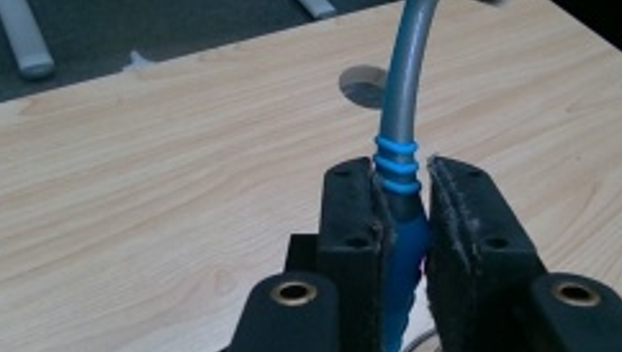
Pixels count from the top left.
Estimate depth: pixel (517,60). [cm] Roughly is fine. About 46 centimetres from the camera.
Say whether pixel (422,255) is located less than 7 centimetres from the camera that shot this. Nope.
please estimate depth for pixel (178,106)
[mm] That's 371 millimetres.
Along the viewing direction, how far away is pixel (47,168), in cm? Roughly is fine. About 33 centimetres.
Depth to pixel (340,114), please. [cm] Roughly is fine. It's 39 centimetres away.
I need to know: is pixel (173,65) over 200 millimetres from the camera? Yep.
